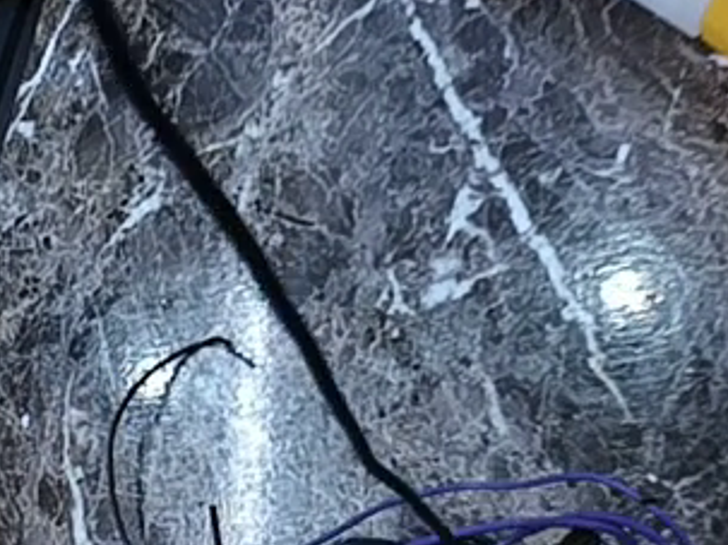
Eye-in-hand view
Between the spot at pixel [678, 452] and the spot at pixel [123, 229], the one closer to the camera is the spot at pixel [678, 452].
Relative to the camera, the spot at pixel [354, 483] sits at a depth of 23.3 cm.
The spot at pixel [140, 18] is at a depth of 36.5 cm.
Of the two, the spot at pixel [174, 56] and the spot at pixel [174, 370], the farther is the spot at pixel [174, 56].
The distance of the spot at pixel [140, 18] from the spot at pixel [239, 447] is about 21.9 cm.
